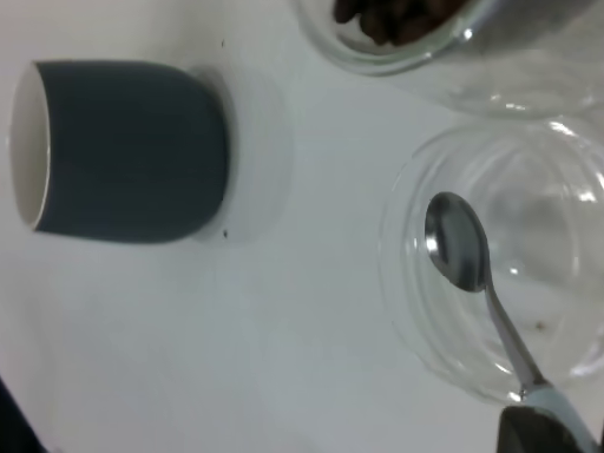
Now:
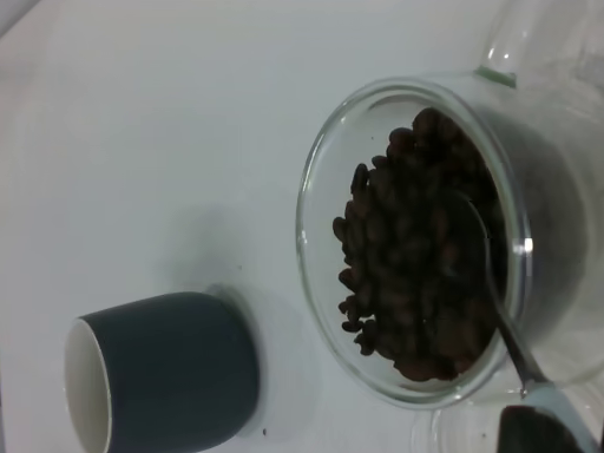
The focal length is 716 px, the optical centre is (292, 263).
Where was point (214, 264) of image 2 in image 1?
[196, 43]
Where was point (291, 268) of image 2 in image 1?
[281, 38]
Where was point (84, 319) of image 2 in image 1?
[36, 65]
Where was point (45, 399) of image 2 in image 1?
[11, 212]
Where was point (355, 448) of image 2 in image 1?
[318, 247]
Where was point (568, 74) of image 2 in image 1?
out of view
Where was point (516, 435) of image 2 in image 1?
on the gripper
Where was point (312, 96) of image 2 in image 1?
out of view
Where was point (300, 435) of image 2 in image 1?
[261, 236]
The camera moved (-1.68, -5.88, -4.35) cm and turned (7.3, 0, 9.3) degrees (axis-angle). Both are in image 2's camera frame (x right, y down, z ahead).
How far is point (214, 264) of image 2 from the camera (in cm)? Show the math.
Match in image 1: (196, 43)
Lens distortion: small
Corrected for the turn = (196, 43) rotated by (-7.3, 0, -9.3) degrees = (173, 157)
Disparity in y = 157 - 264 = -107 px
Pixels from centre = 157 - 263 = -106 px
Depth = (focal length * move down - pixels from centre * move ahead) / disparity = (716 * (-5.88) - (-106) * (-4.35)) / (-107) = (-4210.08 - 461.1) / (-107) = -4671.18 / (-107) = 43.7 cm
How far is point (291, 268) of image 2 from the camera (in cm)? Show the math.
Match in image 1: (281, 38)
Lens distortion: small
Corrected for the turn = (281, 38) rotated by (-7.3, 0, -9.3) degrees = (253, 139)
Disparity in y = 139 - 268 = -129 px
Pixels from centre = 139 - 263 = -124 px
Depth = (focal length * move down - pixels from centre * move ahead) / disparity = (716 * (-5.88) - (-124) * (-4.35)) / (-129) = (-4210.08 - 539.4) / (-129) = -4749.48 / (-129) = 36.8 cm
